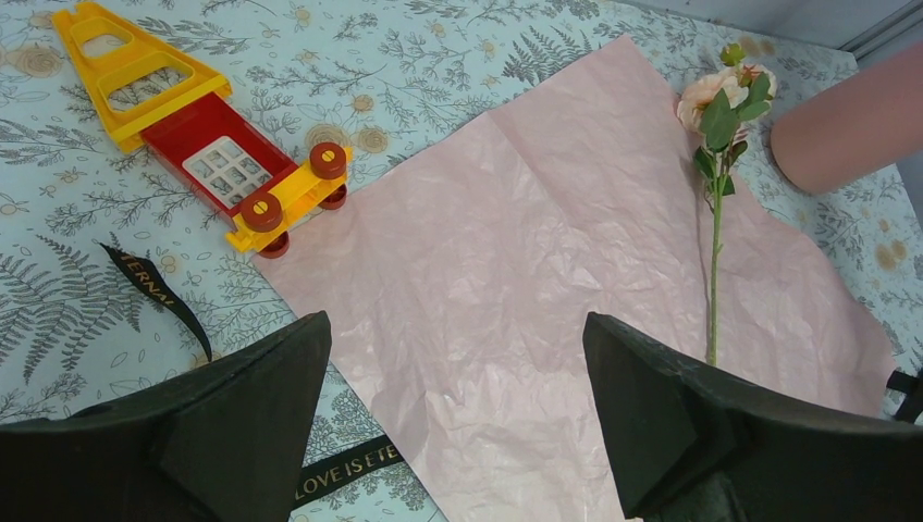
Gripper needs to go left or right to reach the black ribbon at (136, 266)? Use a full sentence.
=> The black ribbon at (136, 266) is positioned to the gripper's left.
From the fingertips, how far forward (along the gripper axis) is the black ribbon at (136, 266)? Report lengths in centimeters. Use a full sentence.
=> In the pointing direction, the distance still to close between the jaws and the black ribbon at (136, 266) is 13.2 cm.
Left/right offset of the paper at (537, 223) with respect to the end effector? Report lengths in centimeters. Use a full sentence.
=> To be in line with the paper, the fingertips should slide 7.4 cm to the right.
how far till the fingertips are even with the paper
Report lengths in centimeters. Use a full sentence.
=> The gripper's remaining advance to be level with the paper is 24.9 cm.
